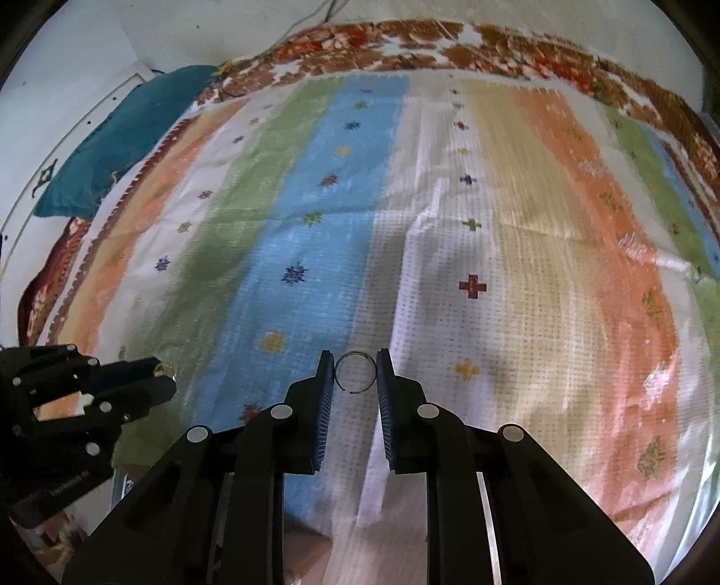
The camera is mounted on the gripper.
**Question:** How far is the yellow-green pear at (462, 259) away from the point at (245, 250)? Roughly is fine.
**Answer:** I can't tell, because I don't see any yellow-green pear.

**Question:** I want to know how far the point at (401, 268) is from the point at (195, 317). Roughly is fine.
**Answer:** That's roughly 0.19 meters.

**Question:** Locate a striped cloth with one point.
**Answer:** (450, 269)

